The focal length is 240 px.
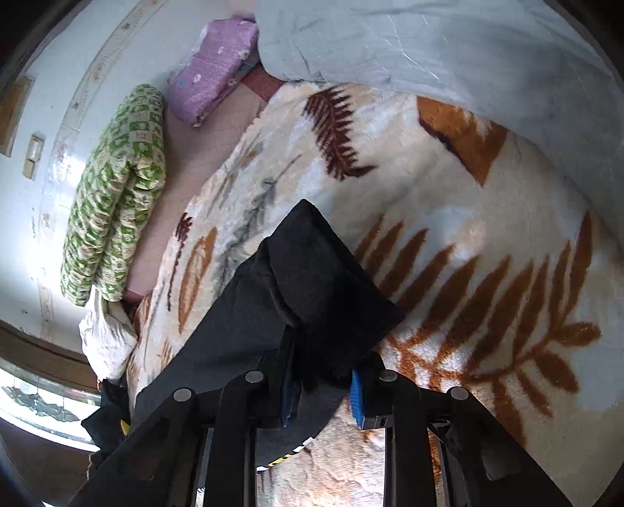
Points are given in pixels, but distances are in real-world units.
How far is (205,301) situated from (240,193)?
6.04 inches

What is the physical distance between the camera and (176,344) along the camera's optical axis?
0.320 m

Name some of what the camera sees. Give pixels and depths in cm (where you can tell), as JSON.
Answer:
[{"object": "pants", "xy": [320, 289], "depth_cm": 11.9}, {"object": "pale grey quilt", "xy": [449, 47]}, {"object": "green patterned roll", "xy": [113, 195]}]

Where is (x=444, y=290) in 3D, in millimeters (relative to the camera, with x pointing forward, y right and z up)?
(105, 61, -11)

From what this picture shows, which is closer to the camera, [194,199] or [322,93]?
[322,93]

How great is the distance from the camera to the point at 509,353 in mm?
71

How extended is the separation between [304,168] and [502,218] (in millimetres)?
186

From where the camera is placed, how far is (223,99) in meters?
0.367

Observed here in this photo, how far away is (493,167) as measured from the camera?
0.102 meters

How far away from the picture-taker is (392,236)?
0.446ft

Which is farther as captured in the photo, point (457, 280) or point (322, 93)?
point (322, 93)

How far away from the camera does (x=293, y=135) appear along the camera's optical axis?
0.268 meters

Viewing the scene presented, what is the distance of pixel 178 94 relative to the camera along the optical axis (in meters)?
0.348

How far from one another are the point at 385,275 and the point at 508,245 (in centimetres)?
7.0

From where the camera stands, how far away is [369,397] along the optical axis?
70 mm

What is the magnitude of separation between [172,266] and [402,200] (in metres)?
0.491

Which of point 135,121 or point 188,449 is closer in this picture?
point 188,449

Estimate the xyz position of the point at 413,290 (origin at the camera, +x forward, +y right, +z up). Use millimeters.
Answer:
(116, 49, -12)
